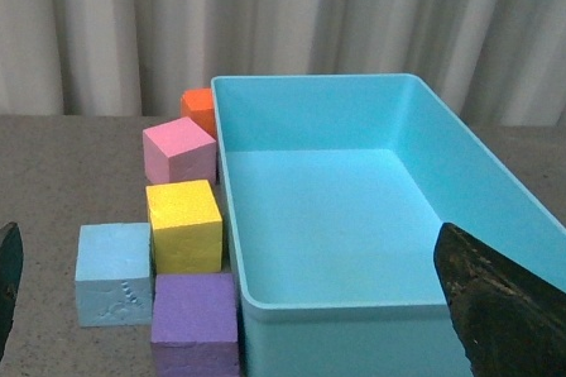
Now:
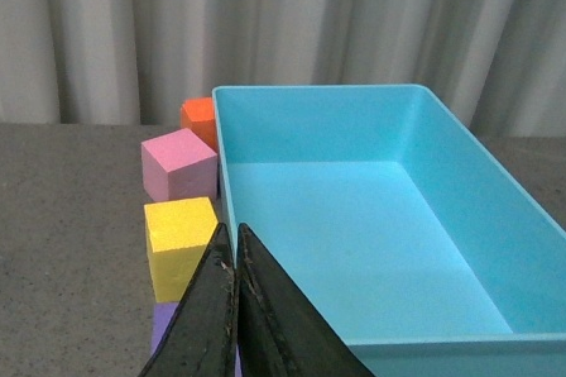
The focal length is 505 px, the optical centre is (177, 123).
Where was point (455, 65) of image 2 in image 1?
[446, 56]
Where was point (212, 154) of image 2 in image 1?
[212, 141]
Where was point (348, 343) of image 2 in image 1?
[338, 306]
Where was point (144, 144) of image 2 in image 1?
[146, 132]
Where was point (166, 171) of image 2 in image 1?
[166, 156]
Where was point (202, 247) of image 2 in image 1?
[201, 225]
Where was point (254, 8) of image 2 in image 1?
[251, 2]
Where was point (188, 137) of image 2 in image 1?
[188, 125]
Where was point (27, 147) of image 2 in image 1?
[32, 137]
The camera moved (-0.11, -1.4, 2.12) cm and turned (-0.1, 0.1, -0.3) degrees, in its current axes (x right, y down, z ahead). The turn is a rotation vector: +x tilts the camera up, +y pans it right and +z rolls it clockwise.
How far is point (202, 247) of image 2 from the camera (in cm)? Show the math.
Match in image 1: (201, 225)
Lens distortion: small
Corrected for the turn = (201, 225) rotated by (0.1, -0.1, 0.3) degrees = (200, 224)
Disparity in y = 224 - 247 = -23 px
Pixels from centre = 224 - 123 = 101 px
Depth = (focal length × move down - pixels from centre × move ahead) / disparity = (505 × (-1.4) - 101 × 2.12) / (-23) = (-707 - 214.12) / (-23) = -921.12 / (-23) = 40.0 cm
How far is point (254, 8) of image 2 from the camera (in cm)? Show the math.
Match in image 1: (251, 2)
Lens distortion: small
Corrected for the turn = (251, 2) rotated by (0.1, -0.1, 0.3) degrees = (251, 1)
Disparity in y = 1 - 8 = -7 px, too small to triangulate
Depth ≈ 66.9 cm
